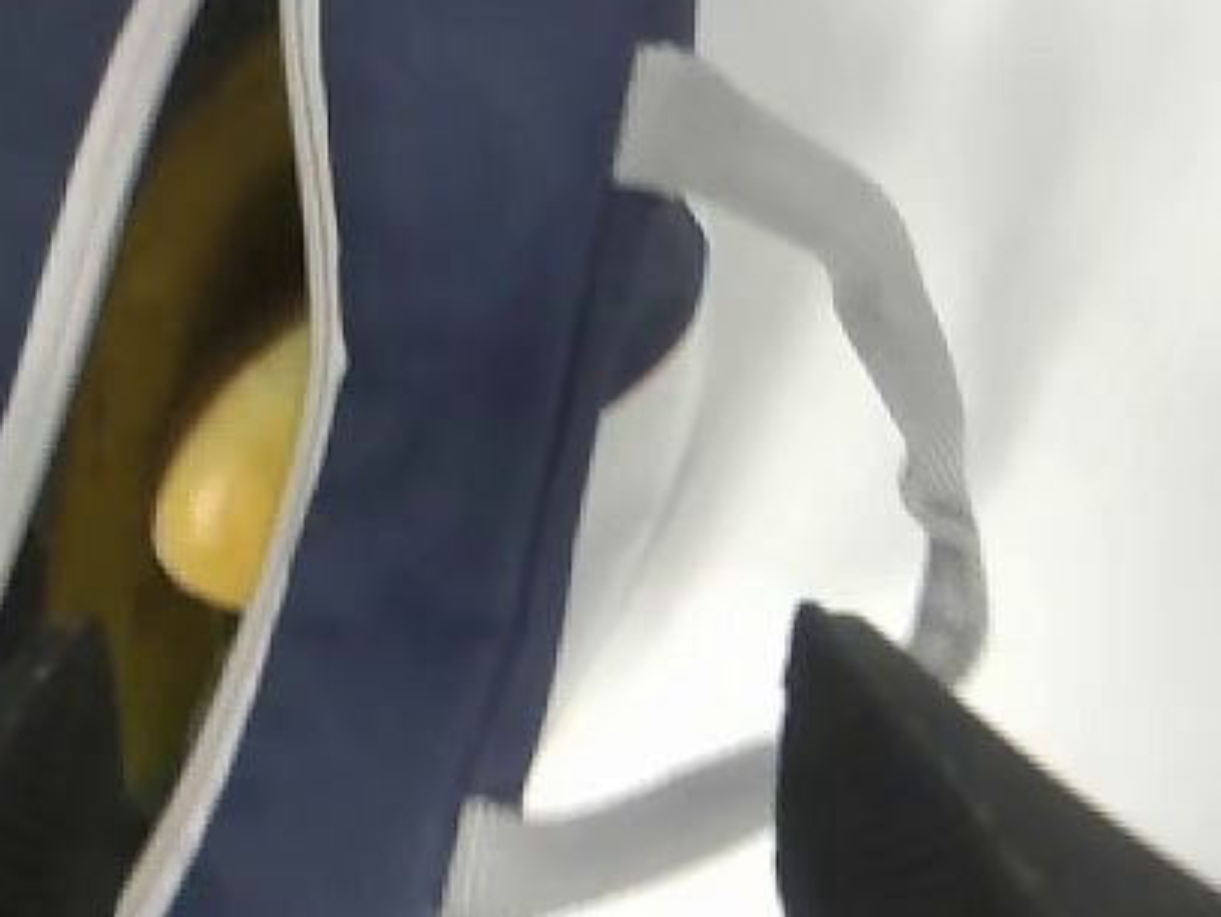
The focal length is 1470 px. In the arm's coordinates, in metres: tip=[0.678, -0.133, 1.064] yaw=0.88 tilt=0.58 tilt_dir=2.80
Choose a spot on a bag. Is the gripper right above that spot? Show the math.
Bag: at (482, 196)
Spot straight below the gripper: (651, 622)
Offset right in the image ≈ -0.009 m
Offset up in the image ≈ 0.065 m
Image right, in the arm's axes = (cos(yaw), sin(yaw)) = (cos(0.88), sin(0.88)) = (0.637, 0.771)
Image up, in the arm's axes = (-sin(yaw), cos(yaw)) = (-0.771, 0.637)
Move = offset right × image right + offset up × image up = -0.009 × (0.637, 0.771) + 0.065 × (-0.771, 0.637) = (-0.056, 0.034) m
Target = tip + move = (0.678, -0.133) + (-0.056, 0.034) = (0.622, -0.099) m
Distance to move = √((-0.056)² + 0.034²) = 0.066 m
Lined up (within 0.02 m)? 0.066 ≥ 0.02, so no
